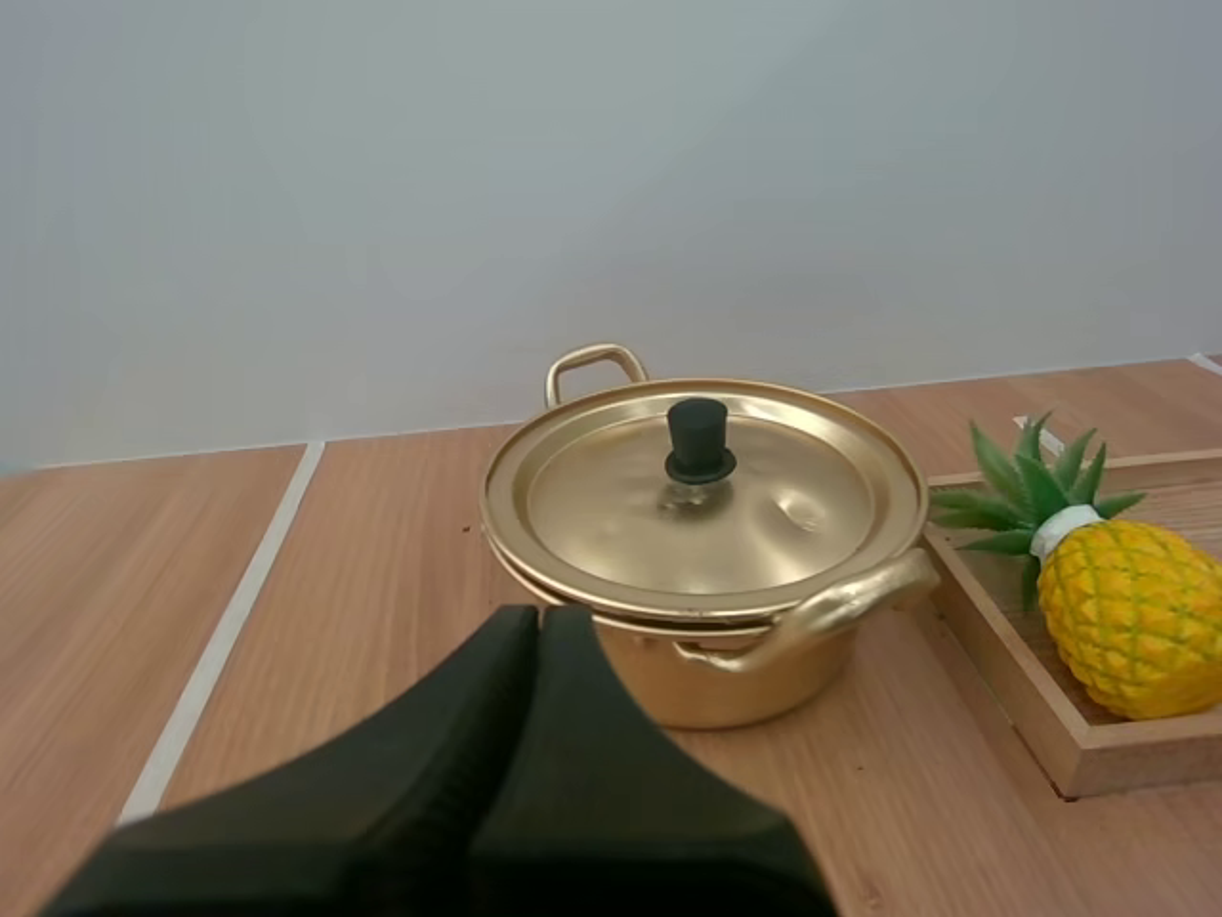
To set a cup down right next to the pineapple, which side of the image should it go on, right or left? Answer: right
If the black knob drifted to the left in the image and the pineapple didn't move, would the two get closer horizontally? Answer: no
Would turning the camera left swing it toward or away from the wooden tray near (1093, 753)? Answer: away from
